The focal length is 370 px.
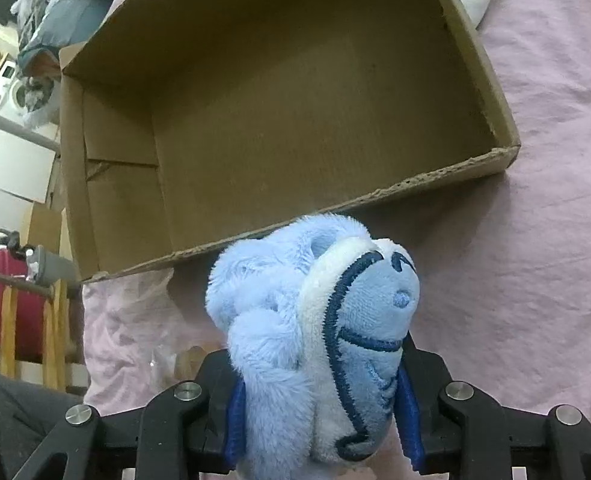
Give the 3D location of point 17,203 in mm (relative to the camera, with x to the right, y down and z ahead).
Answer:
(-1949, -234, 2036)

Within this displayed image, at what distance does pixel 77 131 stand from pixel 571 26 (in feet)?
1.252

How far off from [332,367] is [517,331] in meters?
0.114

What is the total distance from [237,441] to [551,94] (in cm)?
23.6

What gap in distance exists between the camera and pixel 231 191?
0.283m

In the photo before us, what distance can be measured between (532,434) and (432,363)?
0.034 meters

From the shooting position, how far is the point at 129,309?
318 mm

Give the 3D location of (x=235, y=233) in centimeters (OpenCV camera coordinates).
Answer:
(-4.6, -0.5, 27.9)

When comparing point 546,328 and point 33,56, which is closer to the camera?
point 546,328

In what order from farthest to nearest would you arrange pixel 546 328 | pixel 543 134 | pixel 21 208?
pixel 21 208 > pixel 543 134 > pixel 546 328

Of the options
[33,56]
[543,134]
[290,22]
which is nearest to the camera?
[543,134]

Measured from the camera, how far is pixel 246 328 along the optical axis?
0.301 ft

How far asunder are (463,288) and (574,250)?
60mm

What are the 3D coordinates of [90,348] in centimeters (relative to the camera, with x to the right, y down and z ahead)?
(-25.4, 13.4, 39.1)

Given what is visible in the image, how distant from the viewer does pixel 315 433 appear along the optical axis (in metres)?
0.083

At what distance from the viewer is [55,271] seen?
1421 mm

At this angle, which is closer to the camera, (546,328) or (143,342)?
(546,328)

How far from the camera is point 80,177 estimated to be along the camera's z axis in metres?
0.258

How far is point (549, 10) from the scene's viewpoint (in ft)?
0.573

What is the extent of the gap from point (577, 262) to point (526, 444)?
0.382ft

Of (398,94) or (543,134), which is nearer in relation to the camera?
(543,134)

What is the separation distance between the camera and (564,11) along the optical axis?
0.168m

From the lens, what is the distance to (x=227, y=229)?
0.284 m
